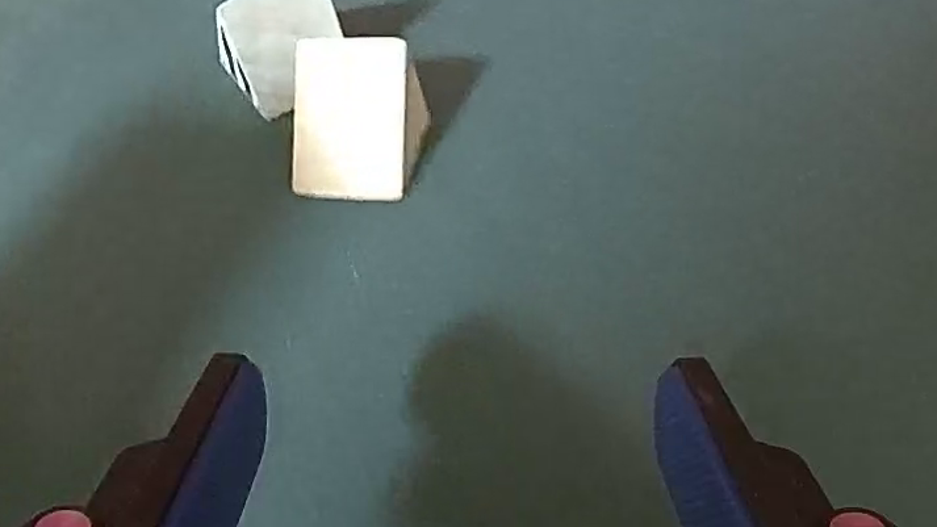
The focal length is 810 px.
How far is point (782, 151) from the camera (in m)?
0.181
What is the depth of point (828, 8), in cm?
21.5
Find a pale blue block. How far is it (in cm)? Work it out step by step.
Location: (279, 38)
Edges: (229, 72), (336, 13)
Apparent span = √((336 - 229)² + (72 - 13)²) = 122 px
Real span ≈ 3.3 cm
Depth = focal length × real span / apparent span = 810 × 3.3 / 122 = 21.9 cm
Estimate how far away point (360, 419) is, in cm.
15.5
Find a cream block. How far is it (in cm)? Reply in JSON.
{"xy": [351, 120], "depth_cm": 19.9}
